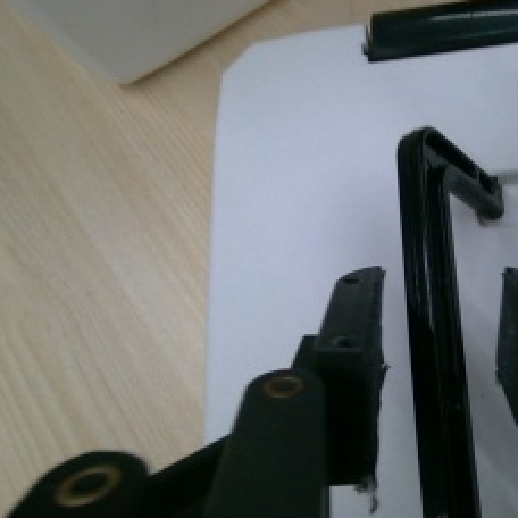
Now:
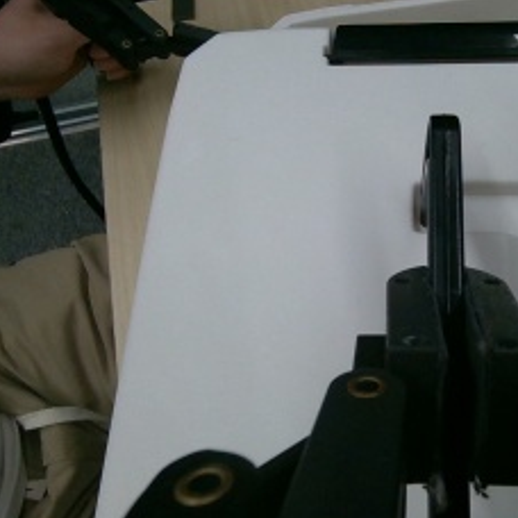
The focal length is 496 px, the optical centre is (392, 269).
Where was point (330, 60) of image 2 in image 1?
moved
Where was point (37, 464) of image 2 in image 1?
out of view
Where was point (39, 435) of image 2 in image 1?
out of view
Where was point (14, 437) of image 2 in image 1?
out of view
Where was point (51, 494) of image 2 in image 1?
out of view
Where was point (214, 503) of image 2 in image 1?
on the gripper
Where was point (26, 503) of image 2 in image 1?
out of view
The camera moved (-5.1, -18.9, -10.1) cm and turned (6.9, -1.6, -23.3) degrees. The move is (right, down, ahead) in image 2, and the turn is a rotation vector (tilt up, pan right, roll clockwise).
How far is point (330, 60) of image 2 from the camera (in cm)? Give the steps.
Match in image 1: it moved, so can't triangulate
Depth by eye ≈ 17.2 cm
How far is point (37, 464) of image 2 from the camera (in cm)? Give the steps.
Match in image 1: out of view, so can't triangulate
Depth by eye ≈ 39.2 cm
